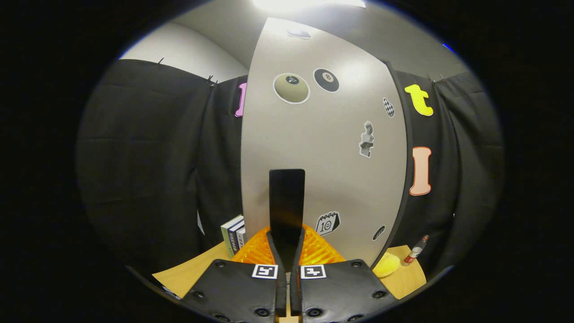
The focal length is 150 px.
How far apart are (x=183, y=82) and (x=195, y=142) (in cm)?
55.4

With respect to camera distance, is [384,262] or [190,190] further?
[190,190]

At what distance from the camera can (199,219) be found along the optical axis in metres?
0.81

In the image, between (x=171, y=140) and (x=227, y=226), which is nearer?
(x=227, y=226)

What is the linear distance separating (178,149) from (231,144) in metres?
0.37

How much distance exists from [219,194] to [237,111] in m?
0.57

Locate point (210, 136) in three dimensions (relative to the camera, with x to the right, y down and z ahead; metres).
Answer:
(-0.513, -0.226, 0.824)

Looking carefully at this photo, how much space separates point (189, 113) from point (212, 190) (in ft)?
2.08

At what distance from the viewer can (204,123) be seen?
0.85m

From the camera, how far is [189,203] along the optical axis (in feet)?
2.48

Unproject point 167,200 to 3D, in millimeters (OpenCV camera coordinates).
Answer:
(-714, 218, 603)

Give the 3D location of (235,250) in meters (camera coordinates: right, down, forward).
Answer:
(-0.099, 0.170, 0.209)

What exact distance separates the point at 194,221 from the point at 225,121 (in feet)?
2.52

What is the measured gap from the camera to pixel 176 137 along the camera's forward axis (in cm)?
69.4

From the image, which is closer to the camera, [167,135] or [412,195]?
[412,195]

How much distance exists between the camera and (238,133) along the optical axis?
771 mm

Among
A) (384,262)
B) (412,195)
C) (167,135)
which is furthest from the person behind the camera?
(167,135)

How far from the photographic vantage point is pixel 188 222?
2.301 ft

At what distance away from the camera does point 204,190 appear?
0.81m

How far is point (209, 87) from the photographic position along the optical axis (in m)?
0.91

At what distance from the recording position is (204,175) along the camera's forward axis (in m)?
0.82

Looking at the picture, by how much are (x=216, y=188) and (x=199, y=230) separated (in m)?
0.39

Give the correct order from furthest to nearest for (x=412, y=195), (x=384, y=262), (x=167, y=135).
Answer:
(x=167, y=135)
(x=412, y=195)
(x=384, y=262)
